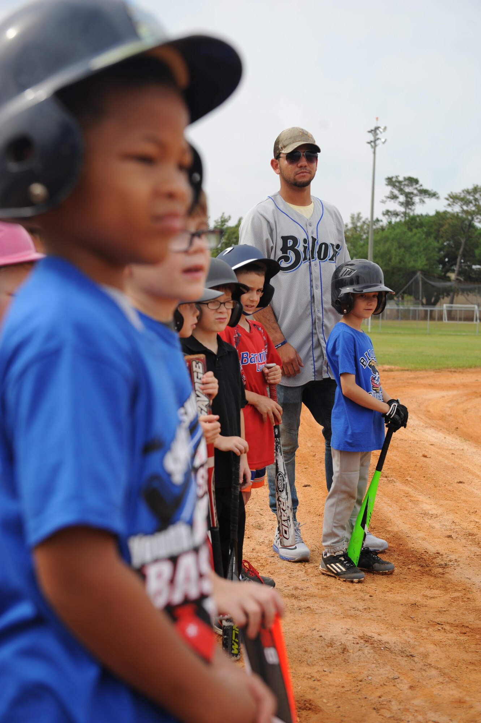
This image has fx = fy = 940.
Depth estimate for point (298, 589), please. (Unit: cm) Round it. 352 centimeters
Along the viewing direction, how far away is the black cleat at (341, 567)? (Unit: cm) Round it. 362 centimeters
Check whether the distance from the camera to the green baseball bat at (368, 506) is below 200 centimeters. no
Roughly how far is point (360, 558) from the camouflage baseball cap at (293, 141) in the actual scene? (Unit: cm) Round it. 173 centimeters
